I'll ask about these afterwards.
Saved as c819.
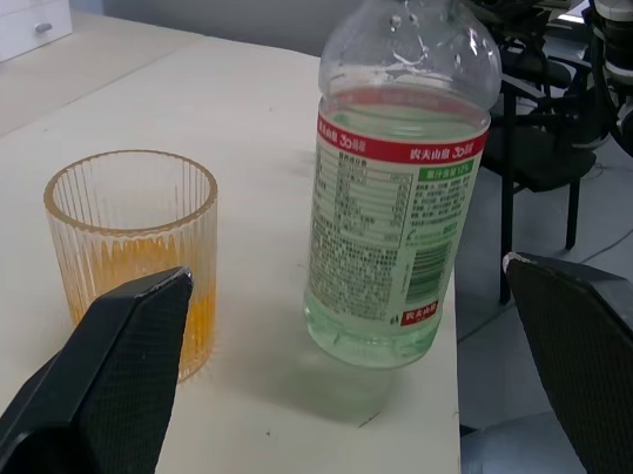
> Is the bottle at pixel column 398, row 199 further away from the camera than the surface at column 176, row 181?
no
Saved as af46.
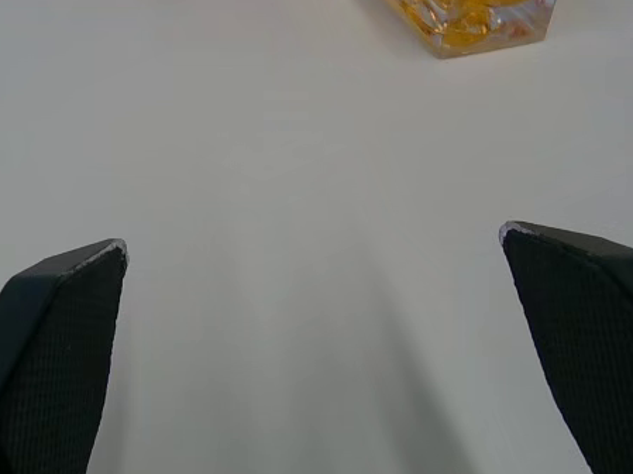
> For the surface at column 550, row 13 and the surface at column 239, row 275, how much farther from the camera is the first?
approximately 3.2 in
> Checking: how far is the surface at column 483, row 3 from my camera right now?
approximately 9.6 in
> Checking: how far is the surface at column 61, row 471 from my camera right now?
approximately 2.7 in
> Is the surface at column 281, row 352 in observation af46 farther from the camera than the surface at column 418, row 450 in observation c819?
no
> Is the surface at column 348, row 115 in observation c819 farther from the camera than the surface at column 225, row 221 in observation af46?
no
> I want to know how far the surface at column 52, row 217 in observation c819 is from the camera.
approximately 6.6 in
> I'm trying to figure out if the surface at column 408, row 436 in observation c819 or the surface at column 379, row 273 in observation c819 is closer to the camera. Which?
the surface at column 379, row 273 in observation c819
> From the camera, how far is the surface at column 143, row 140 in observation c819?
approximately 16.7 in
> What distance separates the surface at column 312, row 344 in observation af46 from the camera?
approximately 6.3 in
